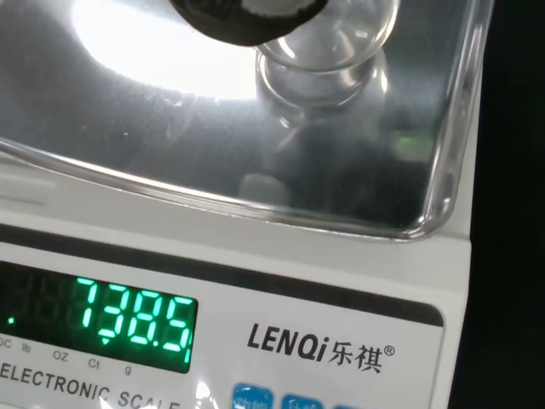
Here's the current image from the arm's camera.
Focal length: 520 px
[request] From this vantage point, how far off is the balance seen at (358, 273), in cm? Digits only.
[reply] 16.1
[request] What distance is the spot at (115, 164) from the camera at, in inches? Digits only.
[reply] 6.4
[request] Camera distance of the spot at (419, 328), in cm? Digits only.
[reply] 15.7
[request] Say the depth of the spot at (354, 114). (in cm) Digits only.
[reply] 16.6
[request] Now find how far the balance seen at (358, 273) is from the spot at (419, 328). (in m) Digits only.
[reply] 0.024
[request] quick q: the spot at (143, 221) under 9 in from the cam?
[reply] Yes
